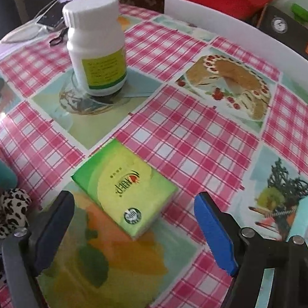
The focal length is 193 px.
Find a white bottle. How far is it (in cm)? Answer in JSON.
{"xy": [95, 45], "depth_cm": 15.4}
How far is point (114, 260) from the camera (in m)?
0.12
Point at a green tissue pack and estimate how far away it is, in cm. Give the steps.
Position in the image: (124, 194)
Edges: (102, 210), (145, 161)
Apparent span = sqrt((145 - 102)^2 + (210 - 161)^2) = 65 px
Real span ≈ 4.6 cm
Depth = focal length * real span / apparent span = 193 * 4.6 / 65 = 13.7 cm
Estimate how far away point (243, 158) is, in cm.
16.3
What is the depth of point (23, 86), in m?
0.23
